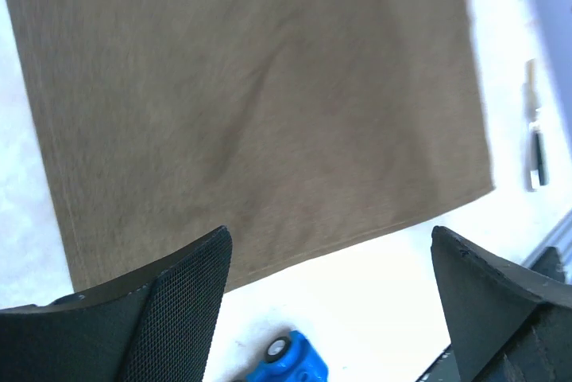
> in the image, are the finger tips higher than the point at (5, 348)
yes
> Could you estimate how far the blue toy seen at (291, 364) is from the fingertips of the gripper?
about 0.181 m
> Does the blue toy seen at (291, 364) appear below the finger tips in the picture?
yes
